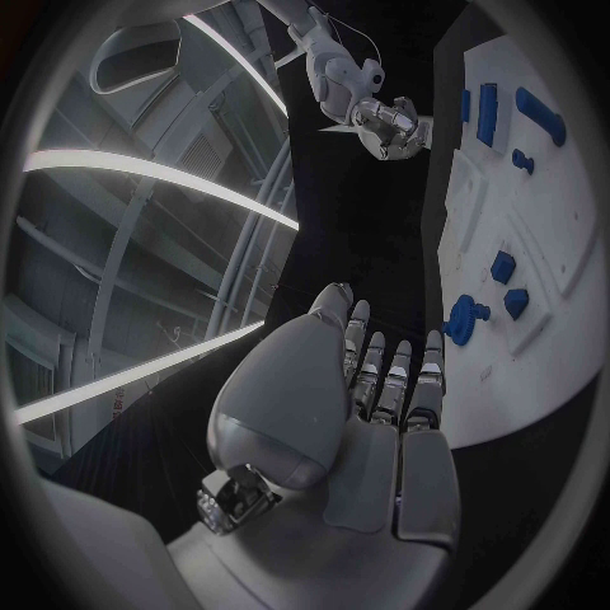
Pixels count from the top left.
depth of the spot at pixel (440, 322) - 10.1 in
